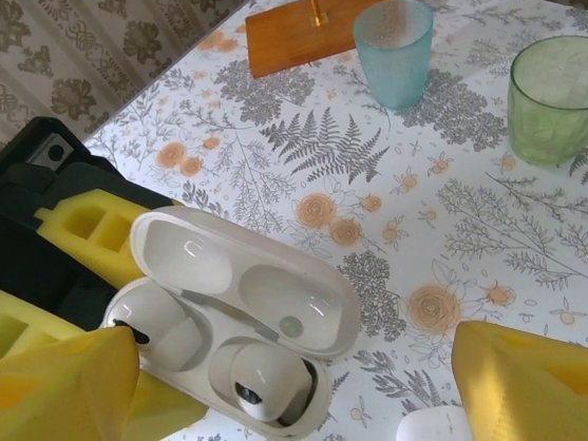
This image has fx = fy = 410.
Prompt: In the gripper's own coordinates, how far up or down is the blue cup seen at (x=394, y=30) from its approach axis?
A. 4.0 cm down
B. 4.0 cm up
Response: B

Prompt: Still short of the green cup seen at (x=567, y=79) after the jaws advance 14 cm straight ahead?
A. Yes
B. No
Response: A

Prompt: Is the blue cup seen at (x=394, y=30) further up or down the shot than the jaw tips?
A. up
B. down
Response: A

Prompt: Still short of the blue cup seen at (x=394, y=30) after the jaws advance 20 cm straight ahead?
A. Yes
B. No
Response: A

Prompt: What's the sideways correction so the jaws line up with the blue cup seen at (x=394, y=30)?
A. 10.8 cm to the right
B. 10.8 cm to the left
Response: A

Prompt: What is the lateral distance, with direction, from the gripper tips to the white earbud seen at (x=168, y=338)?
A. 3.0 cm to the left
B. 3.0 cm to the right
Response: A

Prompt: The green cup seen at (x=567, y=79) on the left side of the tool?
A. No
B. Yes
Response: A

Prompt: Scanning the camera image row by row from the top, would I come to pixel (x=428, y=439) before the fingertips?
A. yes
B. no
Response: B

